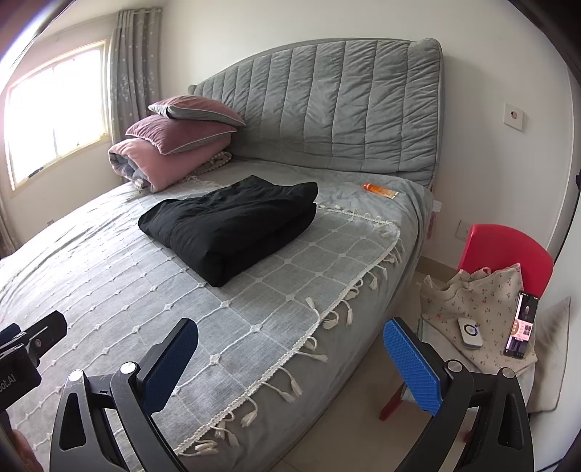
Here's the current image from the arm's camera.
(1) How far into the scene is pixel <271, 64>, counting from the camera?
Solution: That's 84.2cm.
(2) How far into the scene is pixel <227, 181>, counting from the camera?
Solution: That's 87.7cm.
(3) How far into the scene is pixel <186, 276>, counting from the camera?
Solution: That's 39.5cm.
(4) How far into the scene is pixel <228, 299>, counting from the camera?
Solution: That's 34.6cm.
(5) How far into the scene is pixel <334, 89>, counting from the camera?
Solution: That's 71.3cm.
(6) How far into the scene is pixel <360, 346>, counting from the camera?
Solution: That's 37.0cm.
